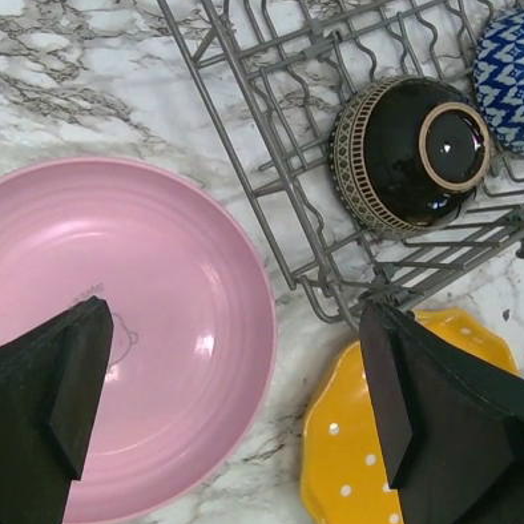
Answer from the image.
Moving the pink plate @ (63, 232) away from the photo's centre by pushing: which side is the pusher on, right or left? -> right
With the camera held level facing south, which way from centre lies the pink plate @ (63, 232), west or east? -> east
Should a person facing the camera turn right to look at the orange dotted plate @ (350, 500)? -> no
Does the orange dotted plate @ (350, 500) appear somewhere other than right of the photo's centre? -> no
